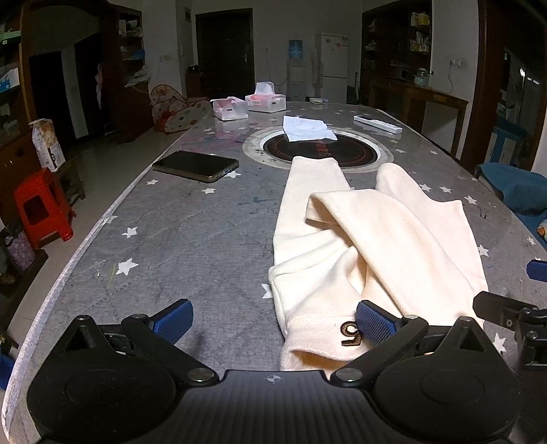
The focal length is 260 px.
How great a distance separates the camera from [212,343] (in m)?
0.173

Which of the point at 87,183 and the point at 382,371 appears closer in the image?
the point at 382,371

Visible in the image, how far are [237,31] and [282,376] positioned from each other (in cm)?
509.7

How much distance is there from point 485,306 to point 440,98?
2433 mm

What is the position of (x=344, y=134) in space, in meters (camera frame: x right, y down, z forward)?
(0.172, -0.266, 0.580)

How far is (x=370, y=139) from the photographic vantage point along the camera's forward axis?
0.551 metres

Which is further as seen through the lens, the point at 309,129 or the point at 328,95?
the point at 328,95

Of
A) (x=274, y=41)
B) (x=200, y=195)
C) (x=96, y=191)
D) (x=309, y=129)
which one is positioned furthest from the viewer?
(x=274, y=41)

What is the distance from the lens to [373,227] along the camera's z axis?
7.97 inches

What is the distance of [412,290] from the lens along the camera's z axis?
16.4cm

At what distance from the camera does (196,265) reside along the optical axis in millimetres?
235

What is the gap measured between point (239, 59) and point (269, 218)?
4786 millimetres

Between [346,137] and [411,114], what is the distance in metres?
2.935

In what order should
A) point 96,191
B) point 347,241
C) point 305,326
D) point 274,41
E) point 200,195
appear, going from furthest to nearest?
point 274,41, point 96,191, point 200,195, point 347,241, point 305,326

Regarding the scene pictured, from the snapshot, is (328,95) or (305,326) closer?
(305,326)

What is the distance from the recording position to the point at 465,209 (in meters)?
0.314

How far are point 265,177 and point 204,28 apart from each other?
489.2 cm

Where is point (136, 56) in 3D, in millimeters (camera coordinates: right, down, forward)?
(-2099, -2791, 2649)

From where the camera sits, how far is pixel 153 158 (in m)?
2.322

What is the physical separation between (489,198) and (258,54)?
4.761 m

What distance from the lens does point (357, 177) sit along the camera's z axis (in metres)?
0.381

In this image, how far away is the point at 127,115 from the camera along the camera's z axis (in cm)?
289.5

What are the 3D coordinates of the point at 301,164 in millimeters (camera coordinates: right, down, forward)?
(42, -120, 390)
